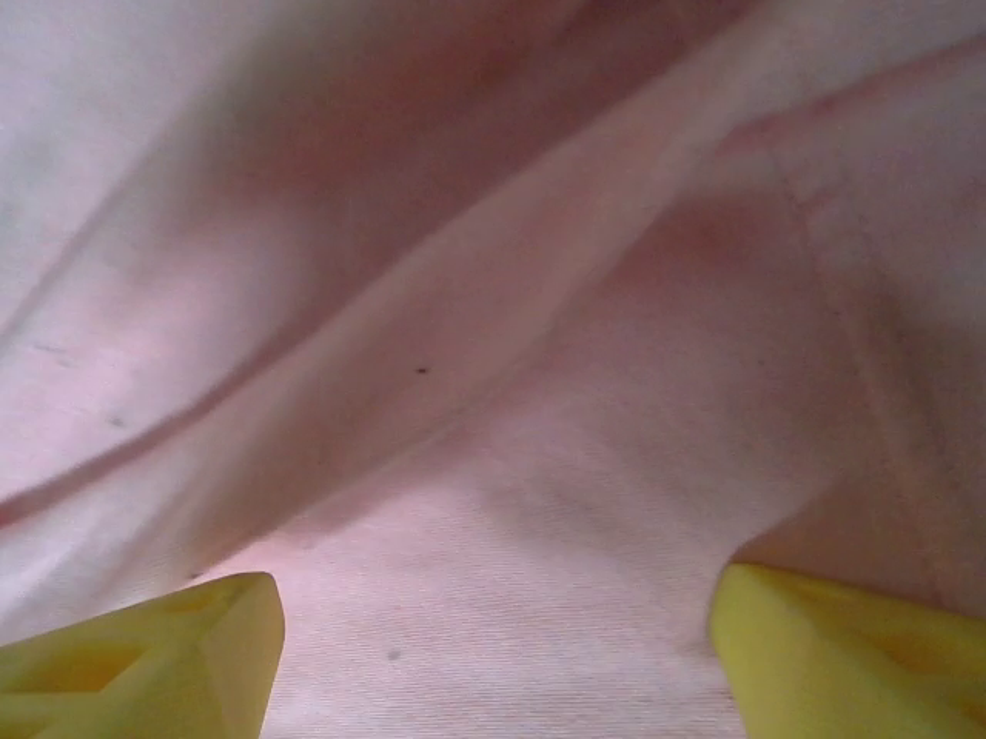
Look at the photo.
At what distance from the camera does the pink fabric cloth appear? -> 93 millimeters.
